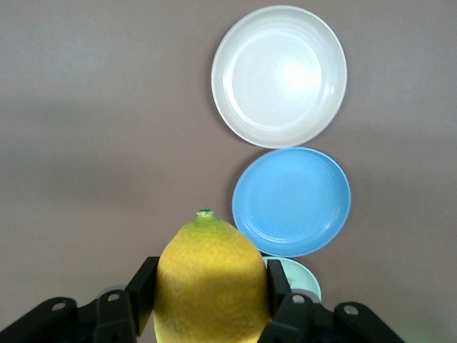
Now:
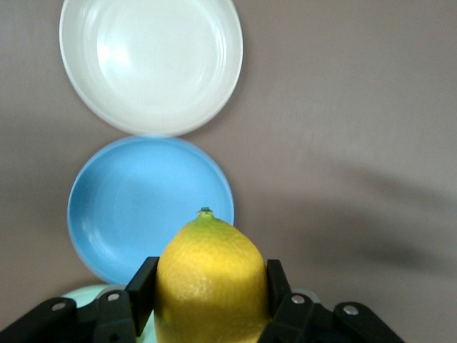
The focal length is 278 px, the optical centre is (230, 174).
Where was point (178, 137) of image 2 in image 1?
[302, 145]
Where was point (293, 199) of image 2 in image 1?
[393, 175]
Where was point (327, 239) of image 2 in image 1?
[424, 202]
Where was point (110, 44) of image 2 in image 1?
[242, 86]
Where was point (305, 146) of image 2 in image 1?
[401, 131]
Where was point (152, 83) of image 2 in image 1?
[276, 108]
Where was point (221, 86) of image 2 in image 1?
[330, 100]
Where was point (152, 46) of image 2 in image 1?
[273, 79]
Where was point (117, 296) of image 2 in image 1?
on the gripper
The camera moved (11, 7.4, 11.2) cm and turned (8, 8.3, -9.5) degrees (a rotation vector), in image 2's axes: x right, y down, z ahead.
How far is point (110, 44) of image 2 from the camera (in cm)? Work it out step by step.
Same point in image 1: (242, 86)
Lens distortion: small
With the camera's turn undone = (242, 86) rotated by (-8, -8.3, 9.5) degrees = (213, 127)
Parallax in x = 213 - 110 = 103 px
Pixels from centre = 213 - 230 = -17 px
Depth = (focal length · move right - pixels from centre · move ahead) / parallax = (278 · 11 - (-17) · 11.2) / 103 = (3058 - (-190.4)) / 103 = 3248.4 / 103 = 31.5 cm
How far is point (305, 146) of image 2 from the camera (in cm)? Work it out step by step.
Same point in image 1: (401, 131)
Lens distortion: small
With the camera's turn undone = (401, 131) rotated by (-8, -8.3, 9.5) degrees = (350, 195)
Parallax in y = 195 - 146 = 49 px
Pixels from centre = 195 - 174 = 21 px
Depth = (focal length · move down - pixels from centre · move ahead) / parallax = (278 · 7.4 - 21 · 11.2) / 49 = (2057.2 - 235.2) / 49 = 1822 / 49 = 37.2 cm
